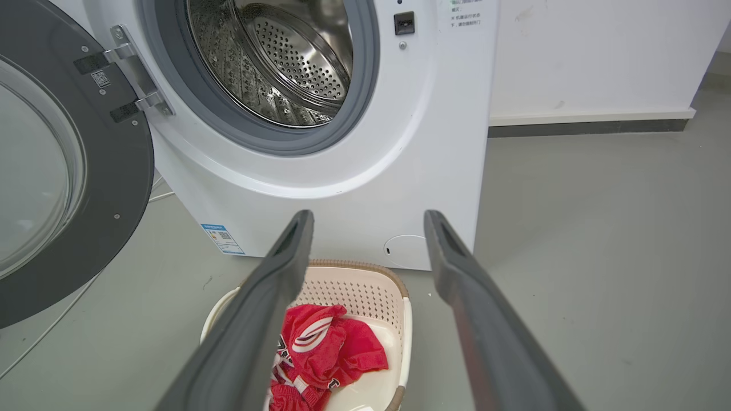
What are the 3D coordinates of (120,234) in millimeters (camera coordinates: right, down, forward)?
(-413, 56, 470)

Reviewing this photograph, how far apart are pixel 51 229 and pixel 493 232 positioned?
82.2cm

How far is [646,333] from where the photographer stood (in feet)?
1.489

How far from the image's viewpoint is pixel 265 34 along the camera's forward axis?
717mm

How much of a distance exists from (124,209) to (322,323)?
385mm

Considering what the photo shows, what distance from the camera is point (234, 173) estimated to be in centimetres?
53.5

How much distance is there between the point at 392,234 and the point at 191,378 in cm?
48.8

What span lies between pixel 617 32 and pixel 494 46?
72.9cm

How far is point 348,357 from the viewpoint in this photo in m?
0.488

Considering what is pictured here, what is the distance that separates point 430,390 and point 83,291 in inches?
37.72

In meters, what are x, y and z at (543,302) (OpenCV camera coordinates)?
(0.347, 0.194, 0.530)

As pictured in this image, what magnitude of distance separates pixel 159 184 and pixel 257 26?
81.3cm

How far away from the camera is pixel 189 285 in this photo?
2.366 feet

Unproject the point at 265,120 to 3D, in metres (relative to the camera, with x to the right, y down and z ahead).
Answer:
(-0.181, -0.152, 0.525)

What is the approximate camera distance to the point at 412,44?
328 millimetres

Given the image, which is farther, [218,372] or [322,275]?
[322,275]

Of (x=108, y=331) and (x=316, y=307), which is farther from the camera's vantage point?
(x=108, y=331)

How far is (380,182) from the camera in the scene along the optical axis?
454mm

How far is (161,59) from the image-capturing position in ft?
1.360

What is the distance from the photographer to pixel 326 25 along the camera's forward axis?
679 mm

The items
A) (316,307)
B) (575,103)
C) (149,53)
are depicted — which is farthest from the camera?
(575,103)

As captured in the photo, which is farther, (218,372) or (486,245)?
(486,245)

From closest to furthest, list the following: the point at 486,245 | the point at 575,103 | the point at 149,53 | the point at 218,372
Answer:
the point at 218,372 < the point at 149,53 < the point at 486,245 < the point at 575,103
